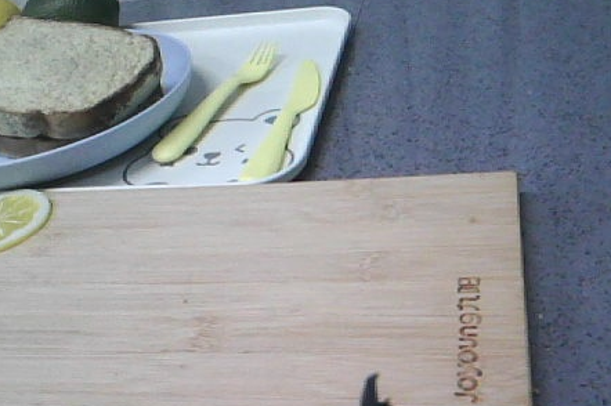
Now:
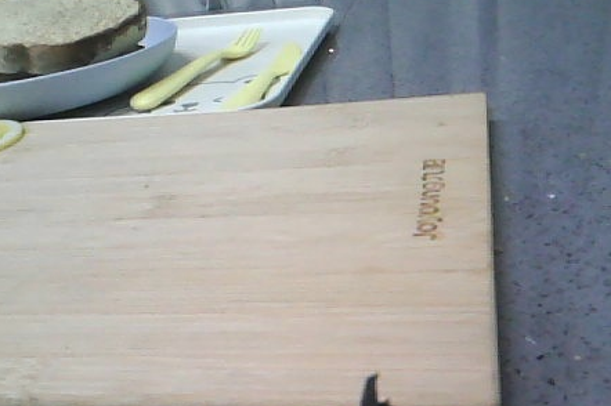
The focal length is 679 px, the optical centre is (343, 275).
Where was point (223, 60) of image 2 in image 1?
[241, 85]
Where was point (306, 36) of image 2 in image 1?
[323, 52]
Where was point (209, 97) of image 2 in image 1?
[231, 143]
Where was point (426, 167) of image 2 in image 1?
[461, 289]
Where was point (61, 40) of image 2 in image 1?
[79, 104]
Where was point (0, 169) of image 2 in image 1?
[37, 265]
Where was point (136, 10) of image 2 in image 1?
[150, 54]
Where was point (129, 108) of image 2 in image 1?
[151, 159]
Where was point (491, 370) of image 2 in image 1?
out of view
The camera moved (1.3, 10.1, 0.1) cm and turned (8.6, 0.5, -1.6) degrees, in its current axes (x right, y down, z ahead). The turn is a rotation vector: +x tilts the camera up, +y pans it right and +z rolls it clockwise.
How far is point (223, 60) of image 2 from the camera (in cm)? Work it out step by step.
In image 1: (241, 85)
Lens distortion: small
Corrected for the turn = (241, 85) rotated by (-8.6, -0.5, 1.6) degrees = (242, 188)
Disparity in y = 188 - 60 = 128 px
Pixels from centre = 188 - 275 = -87 px
Depth = (focal length * move down - pixels from centre * move ahead) / disparity = (679 * 10.1 - (-87) * 0.1) / 128 = (6857.9 - (-8.7)) / 128 = 6866.6 / 128 = 53.6 cm
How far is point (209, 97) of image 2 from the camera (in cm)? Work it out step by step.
In image 1: (231, 143)
Lens distortion: small
Corrected for the turn = (231, 143) rotated by (-8.6, -0.5, 1.6) degrees = (229, 243)
Disparity in y = 243 - 97 = 146 px
Pixels from centre = 243 - 275 = -32 px
Depth = (focal length * move down - pixels from centre * move ahead) / disparity = (679 * 10.1 - (-32) * 0.1) / 146 = (6857.9 - (-3.2)) / 146 = 6861.1 / 146 = 47.0 cm
